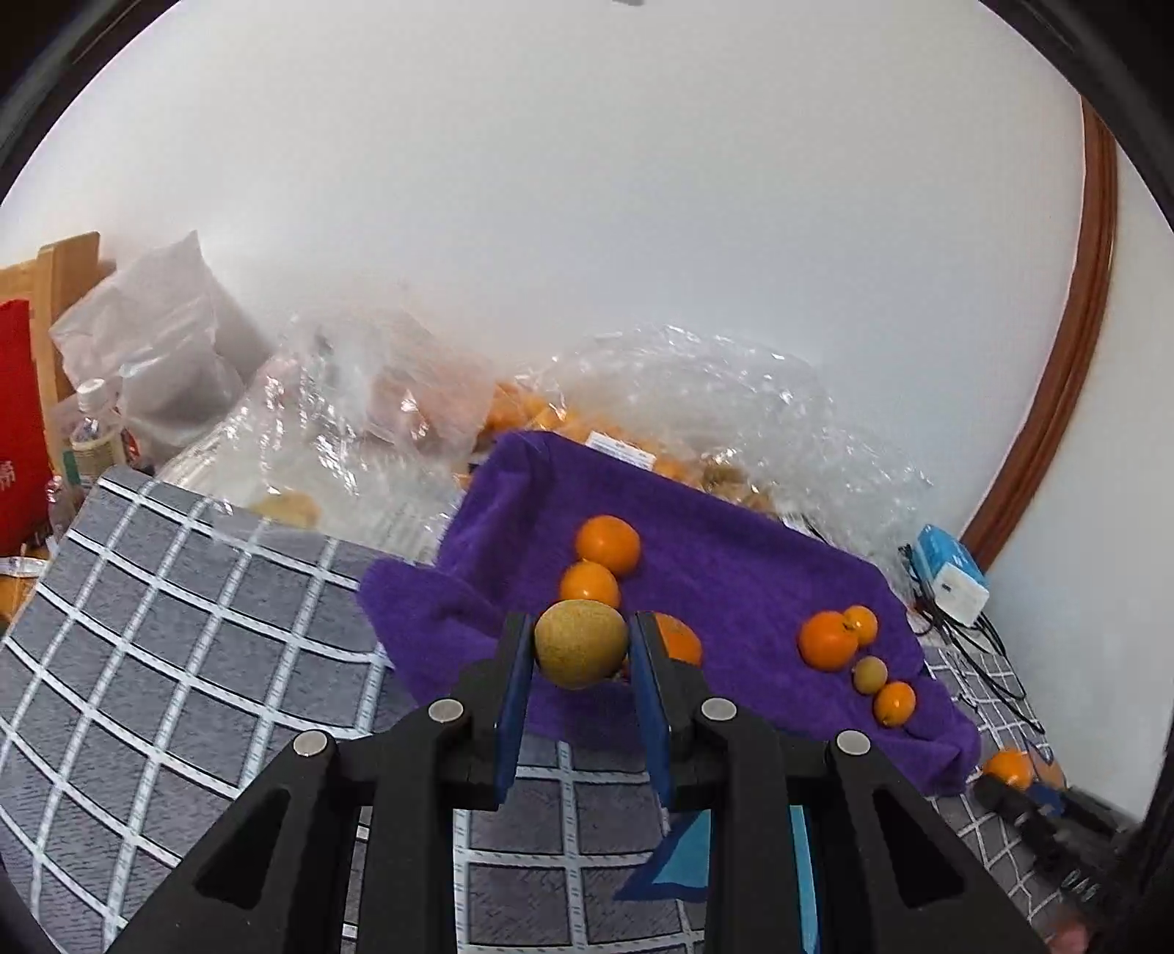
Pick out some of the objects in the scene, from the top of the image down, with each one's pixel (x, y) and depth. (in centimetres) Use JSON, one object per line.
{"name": "clear plastic bag", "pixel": [753, 426], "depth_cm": 41.9}
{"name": "clear plastic bag", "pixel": [355, 429], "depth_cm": 26.0}
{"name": "purple towel", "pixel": [745, 582], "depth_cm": 32.1}
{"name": "blue and white box", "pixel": [957, 586], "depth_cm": 39.8}
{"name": "black cable", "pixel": [955, 634], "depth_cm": 37.9}

